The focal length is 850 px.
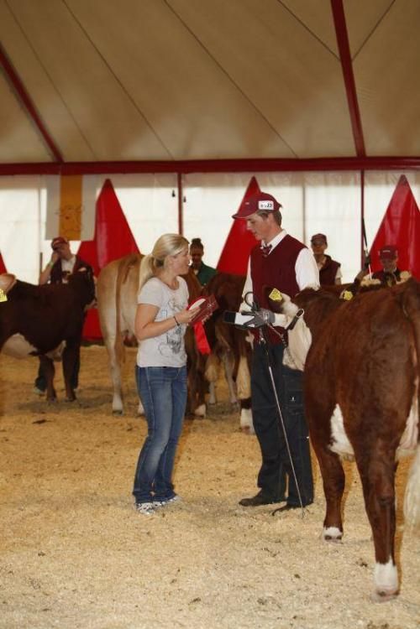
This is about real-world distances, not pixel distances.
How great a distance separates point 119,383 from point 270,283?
4.05 metres

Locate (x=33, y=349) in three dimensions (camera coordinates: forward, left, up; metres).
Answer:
(8.94, 1.87, -0.37)

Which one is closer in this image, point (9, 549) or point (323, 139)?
point (9, 549)

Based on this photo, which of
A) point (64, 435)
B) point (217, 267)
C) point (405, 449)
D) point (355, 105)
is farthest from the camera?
point (217, 267)

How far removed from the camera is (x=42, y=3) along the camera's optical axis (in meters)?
10.9

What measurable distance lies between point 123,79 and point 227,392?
492 centimetres

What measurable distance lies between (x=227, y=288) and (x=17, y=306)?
7.32 feet

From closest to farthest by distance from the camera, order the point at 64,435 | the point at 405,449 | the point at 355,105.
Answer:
the point at 405,449 < the point at 64,435 < the point at 355,105

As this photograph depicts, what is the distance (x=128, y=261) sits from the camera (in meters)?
8.56

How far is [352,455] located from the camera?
405cm

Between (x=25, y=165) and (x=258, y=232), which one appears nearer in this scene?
(x=258, y=232)

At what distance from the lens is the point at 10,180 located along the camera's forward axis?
47.0 ft

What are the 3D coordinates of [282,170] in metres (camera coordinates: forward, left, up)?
(13.57, -1.16, 2.31)

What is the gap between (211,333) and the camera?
27.7ft

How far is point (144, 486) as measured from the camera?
5.10m

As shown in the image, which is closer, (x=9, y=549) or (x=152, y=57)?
(x=9, y=549)

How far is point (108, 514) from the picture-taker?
5.06 meters

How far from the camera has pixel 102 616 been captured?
3549 mm

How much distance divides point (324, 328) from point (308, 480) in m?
1.34

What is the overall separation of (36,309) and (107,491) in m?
3.63

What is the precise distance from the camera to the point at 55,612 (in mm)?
3627

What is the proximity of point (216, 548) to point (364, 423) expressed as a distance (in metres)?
1.33

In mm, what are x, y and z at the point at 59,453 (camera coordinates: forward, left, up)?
(6883, 1226, -1130)
